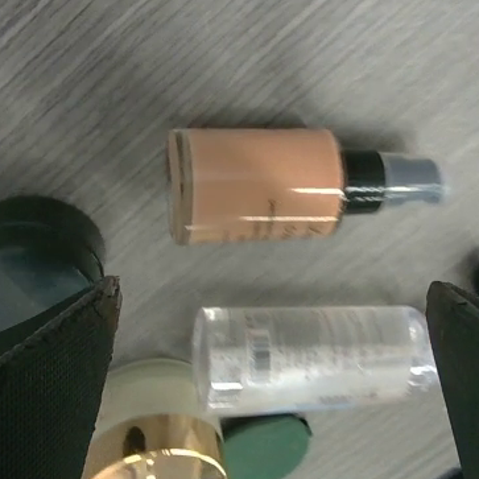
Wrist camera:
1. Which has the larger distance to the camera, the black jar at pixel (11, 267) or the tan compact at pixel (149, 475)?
tan compact
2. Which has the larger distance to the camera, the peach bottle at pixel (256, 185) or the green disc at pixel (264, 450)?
green disc
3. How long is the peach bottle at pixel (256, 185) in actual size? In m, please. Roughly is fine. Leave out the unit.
0.09
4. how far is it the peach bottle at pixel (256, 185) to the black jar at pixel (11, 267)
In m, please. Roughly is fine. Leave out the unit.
0.07
